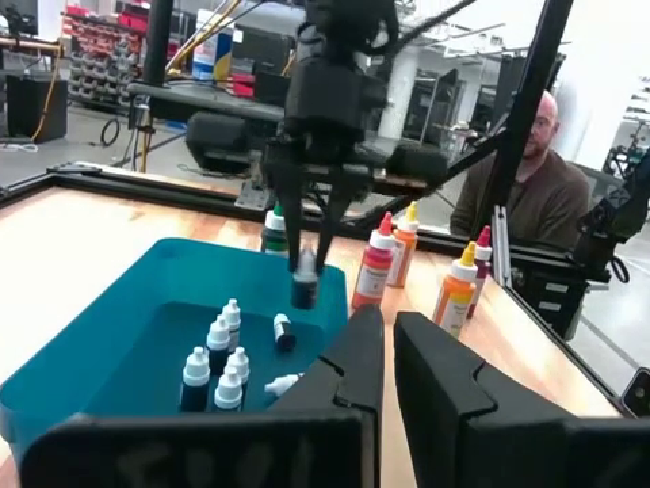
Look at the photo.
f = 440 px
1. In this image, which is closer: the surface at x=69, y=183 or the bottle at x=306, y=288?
the bottle at x=306, y=288
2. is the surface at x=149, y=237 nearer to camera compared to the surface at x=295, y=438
no
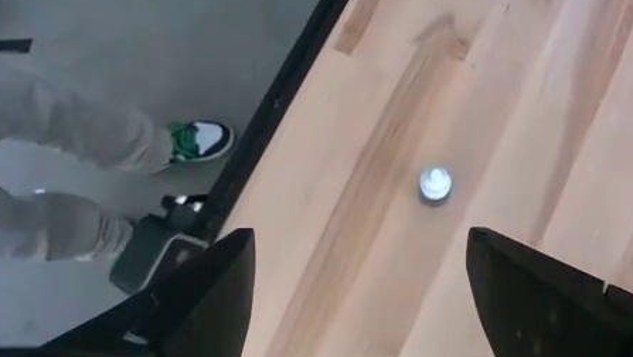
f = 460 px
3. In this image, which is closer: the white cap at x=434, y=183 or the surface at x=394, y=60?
the white cap at x=434, y=183
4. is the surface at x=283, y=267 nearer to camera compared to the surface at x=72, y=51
yes
